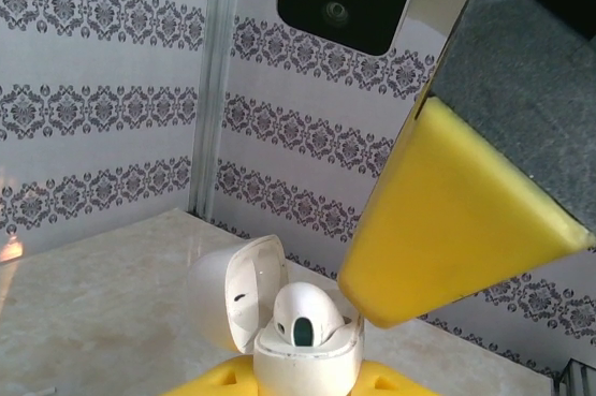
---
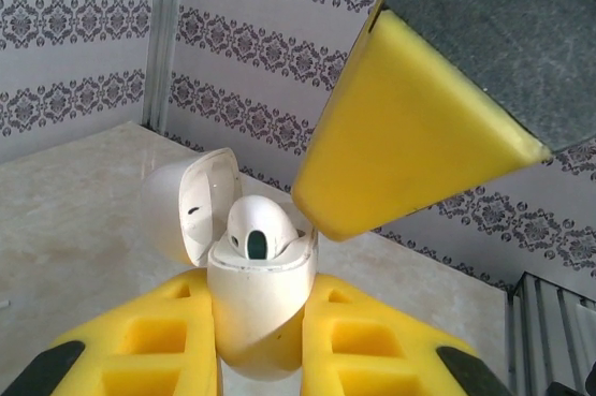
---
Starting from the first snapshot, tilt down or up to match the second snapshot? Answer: down
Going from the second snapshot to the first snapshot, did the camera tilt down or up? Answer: up
